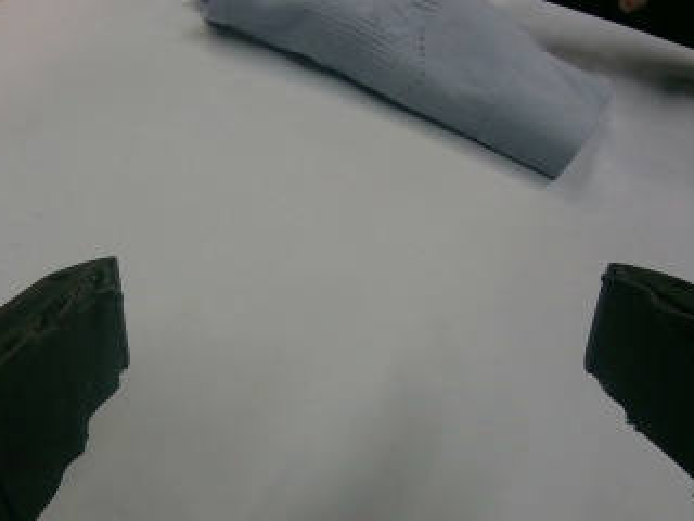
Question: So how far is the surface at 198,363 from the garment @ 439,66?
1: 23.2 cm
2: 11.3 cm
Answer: 1

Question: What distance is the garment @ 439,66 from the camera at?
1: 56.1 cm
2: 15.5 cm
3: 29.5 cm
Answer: 3

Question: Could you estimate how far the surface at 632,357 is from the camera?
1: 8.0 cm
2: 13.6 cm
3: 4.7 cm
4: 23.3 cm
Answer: 1

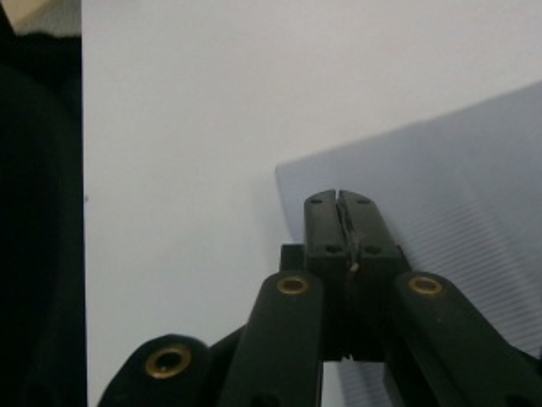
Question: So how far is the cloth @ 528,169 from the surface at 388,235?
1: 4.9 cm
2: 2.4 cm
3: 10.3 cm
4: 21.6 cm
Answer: 3

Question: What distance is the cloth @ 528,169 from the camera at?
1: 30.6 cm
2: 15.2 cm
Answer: 2

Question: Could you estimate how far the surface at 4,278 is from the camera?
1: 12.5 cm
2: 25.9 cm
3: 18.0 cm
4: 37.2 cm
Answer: 3

